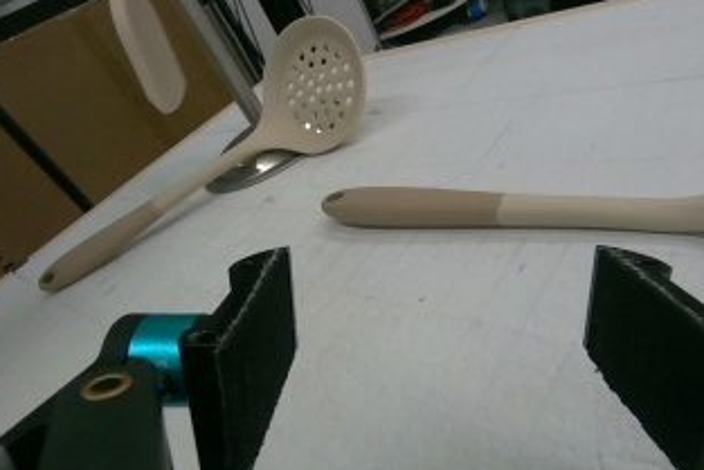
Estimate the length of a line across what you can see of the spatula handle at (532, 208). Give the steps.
True size: about 18.4 cm
Opposite edges: (322, 205), (702, 211)
Size in the image = sqrt((702 - 322)^2 + (211 - 205)^2) = 380 px
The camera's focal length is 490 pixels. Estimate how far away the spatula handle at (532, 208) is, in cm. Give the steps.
Depth = focal length * true size / size in the image = 490 * 18.4 / 380 = 23.7 cm
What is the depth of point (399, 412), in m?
0.174
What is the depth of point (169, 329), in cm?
8.2
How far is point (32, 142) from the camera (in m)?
1.623
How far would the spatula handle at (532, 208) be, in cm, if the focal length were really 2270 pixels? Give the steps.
Depth = focal length * true size / size in the image = 2270 * 18.4 / 380 = 109.9 cm
